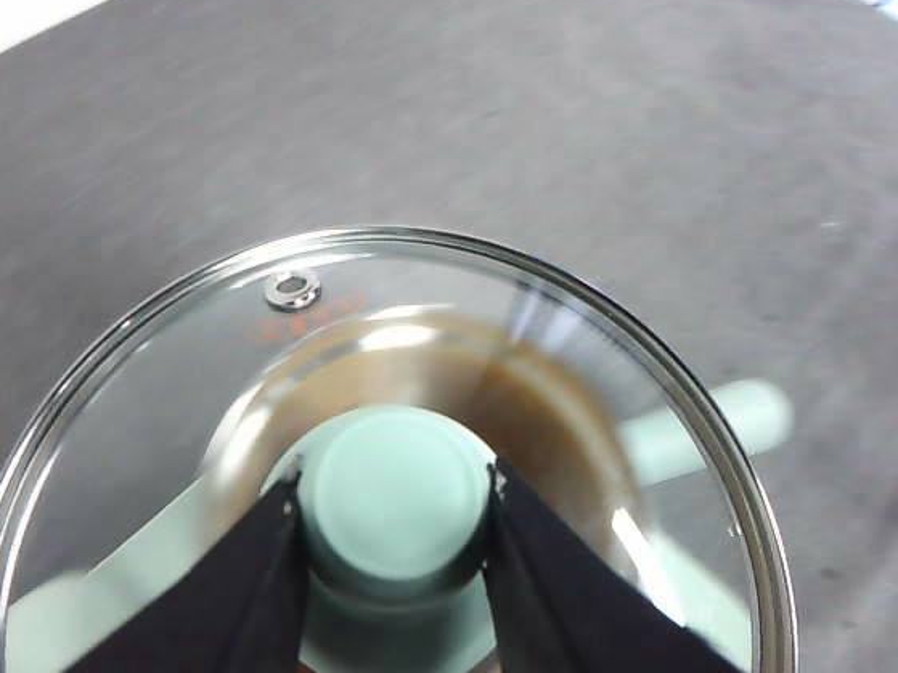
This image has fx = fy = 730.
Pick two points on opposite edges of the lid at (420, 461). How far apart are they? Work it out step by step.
True size ~ 15.5 cm
Opposite edges: (8, 461), (746, 461)
Size in the image = 746 - 8 = 738 px
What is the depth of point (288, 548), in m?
0.099
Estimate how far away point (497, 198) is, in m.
0.513
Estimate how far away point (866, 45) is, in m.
0.640
